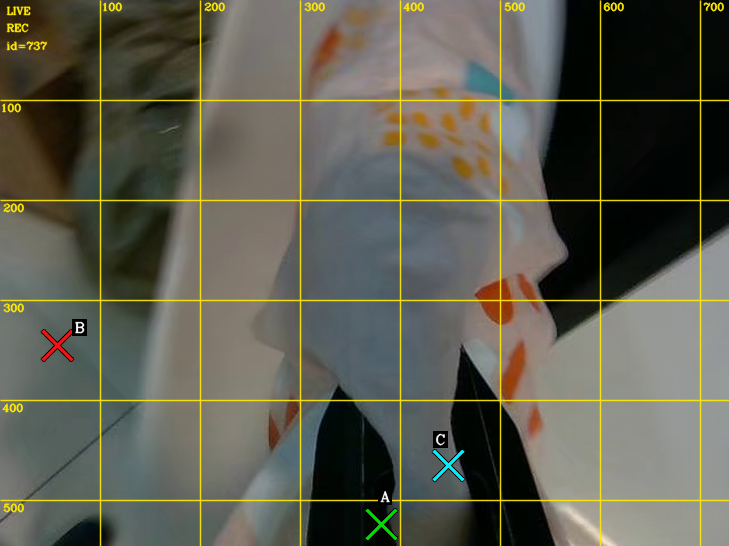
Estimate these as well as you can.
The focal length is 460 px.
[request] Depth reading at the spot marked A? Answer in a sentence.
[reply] The spot marked A sits about 64 millimetres away.
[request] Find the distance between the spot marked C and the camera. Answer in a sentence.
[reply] The camera is 69 millimetres from the spot marked C.
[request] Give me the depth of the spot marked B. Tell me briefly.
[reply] Approximately 854 millimetres.
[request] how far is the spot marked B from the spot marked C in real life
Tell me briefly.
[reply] roughly 985 millimetres
